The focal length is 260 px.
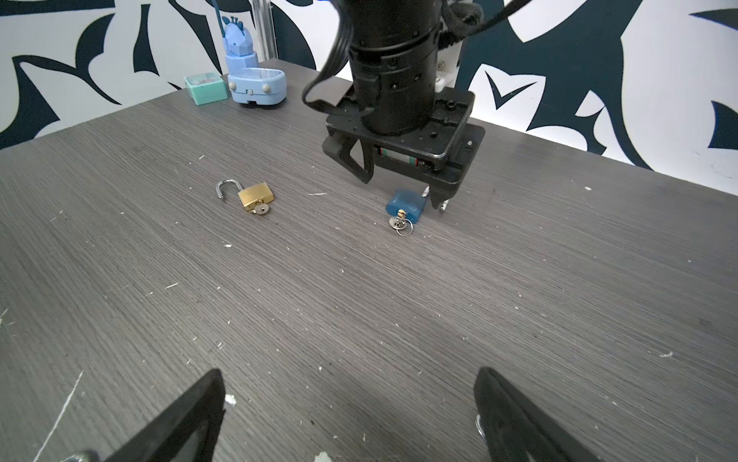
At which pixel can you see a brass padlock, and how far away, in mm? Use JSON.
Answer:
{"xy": [256, 195], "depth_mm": 303}

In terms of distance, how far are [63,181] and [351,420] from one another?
0.443 meters

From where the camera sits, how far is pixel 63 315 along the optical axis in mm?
215

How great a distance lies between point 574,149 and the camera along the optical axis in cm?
41.4

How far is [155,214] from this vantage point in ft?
0.969

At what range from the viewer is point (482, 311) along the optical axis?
0.226 m

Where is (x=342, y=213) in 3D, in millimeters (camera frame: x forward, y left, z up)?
(303, 12, 22)

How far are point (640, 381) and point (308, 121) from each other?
0.485 metres

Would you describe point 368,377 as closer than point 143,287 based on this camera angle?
Yes

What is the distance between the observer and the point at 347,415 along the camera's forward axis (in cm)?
17.4

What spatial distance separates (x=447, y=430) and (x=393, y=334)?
0.220 feet

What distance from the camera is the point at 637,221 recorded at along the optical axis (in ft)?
1.016

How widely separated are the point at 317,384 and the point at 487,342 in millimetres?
138

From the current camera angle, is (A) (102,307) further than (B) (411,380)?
Yes

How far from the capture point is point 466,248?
27.2cm

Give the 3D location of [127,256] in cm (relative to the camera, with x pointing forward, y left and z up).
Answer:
(25.6, 22.3, -2.2)

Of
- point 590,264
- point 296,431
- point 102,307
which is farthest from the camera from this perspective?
point 590,264

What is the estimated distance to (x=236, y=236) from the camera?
0.905 feet
